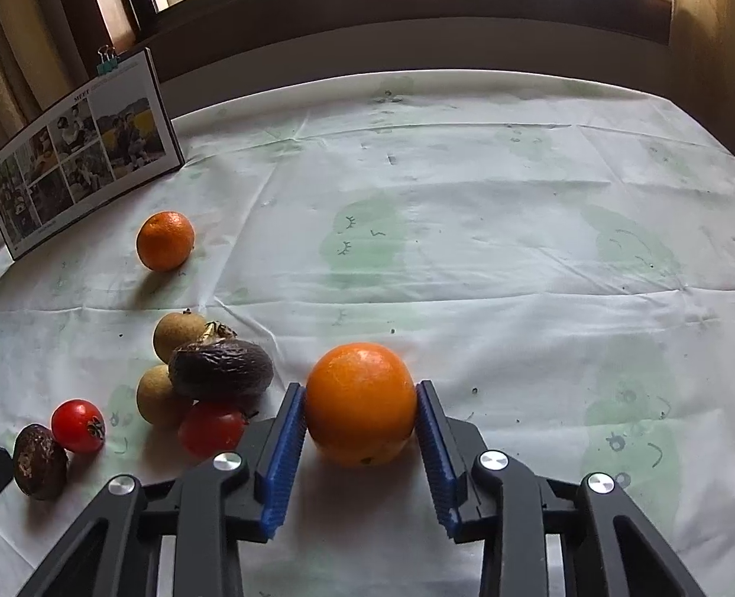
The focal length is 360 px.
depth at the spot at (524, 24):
462 millimetres
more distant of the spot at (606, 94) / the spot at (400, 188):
the spot at (606, 94)
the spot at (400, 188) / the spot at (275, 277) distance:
97 millimetres
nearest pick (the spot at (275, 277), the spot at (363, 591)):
the spot at (363, 591)
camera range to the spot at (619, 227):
171 millimetres
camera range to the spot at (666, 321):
128 millimetres
